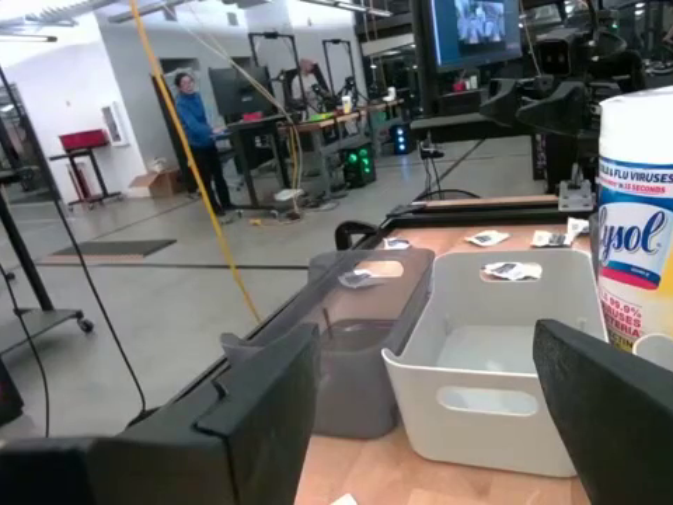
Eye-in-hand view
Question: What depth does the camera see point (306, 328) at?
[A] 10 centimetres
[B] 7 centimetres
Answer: A

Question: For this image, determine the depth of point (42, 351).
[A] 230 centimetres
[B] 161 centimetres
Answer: A

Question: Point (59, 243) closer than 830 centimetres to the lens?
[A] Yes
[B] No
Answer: A

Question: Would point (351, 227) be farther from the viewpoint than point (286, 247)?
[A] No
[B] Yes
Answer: A

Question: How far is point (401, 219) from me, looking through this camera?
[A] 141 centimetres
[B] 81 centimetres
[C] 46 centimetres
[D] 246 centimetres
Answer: B

